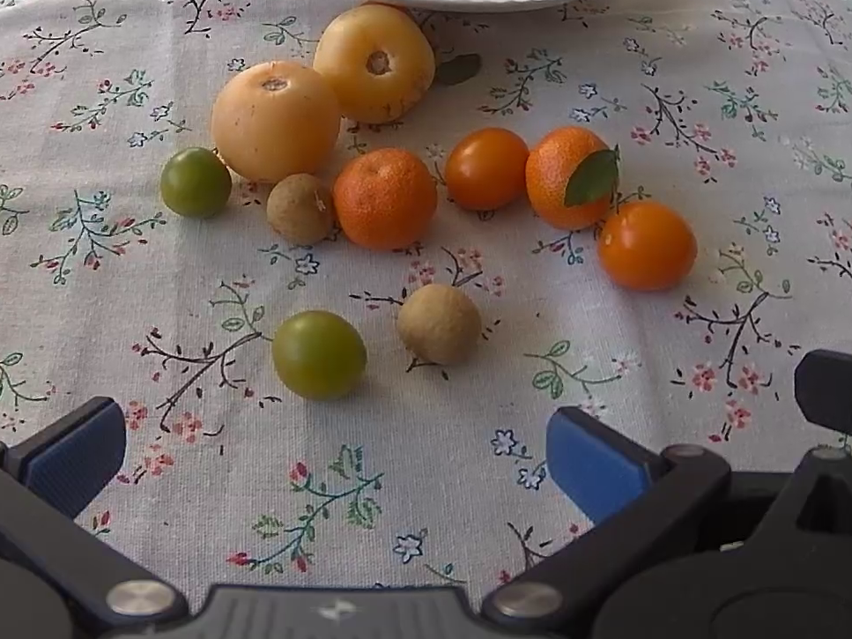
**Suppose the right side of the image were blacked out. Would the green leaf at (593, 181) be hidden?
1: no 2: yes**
2

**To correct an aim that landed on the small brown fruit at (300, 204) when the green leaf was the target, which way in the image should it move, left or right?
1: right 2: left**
1

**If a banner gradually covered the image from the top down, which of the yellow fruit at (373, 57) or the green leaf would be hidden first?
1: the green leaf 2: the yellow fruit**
2

